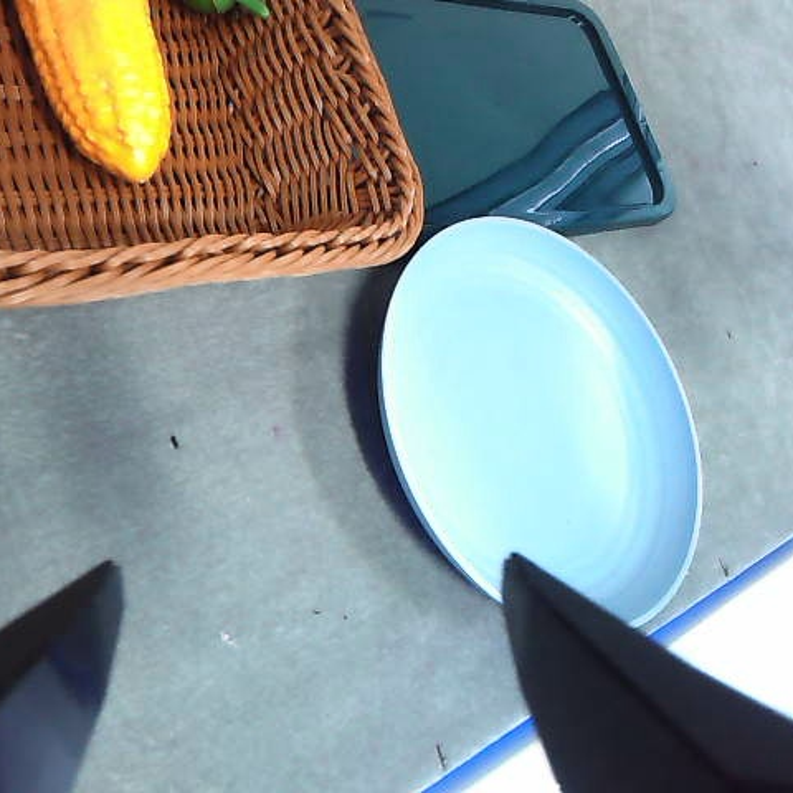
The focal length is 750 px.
[request] To drag the corn away from the centre of the photo, which way should it be pulled, left or right?
[reply] left
[request] With the camera turning rightward, would whatever is at the centre of the current view leave the shot earlier or later than the corn?
[reply] later
